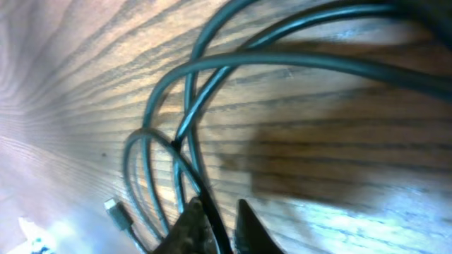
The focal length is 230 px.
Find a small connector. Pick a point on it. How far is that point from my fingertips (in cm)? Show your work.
Where the fingertips would meet: pixel (223, 209), depth ≈ 9.5 cm
Small connector: pixel (115, 208), depth ≈ 19.8 cm
Forward = object depth − fingertip depth = 19.8 − 9.5 = 10.3 cm
Right of the fingertips ≈ -9.4 cm
Down from the fingertips ≈ 3.7 cm
Distance = √(forward² + right² + down²) = √(10.3² + (-9.4)² + 3.7²) = 14.4 cm
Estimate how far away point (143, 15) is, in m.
0.094
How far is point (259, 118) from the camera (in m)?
0.085
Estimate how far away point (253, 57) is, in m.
0.072
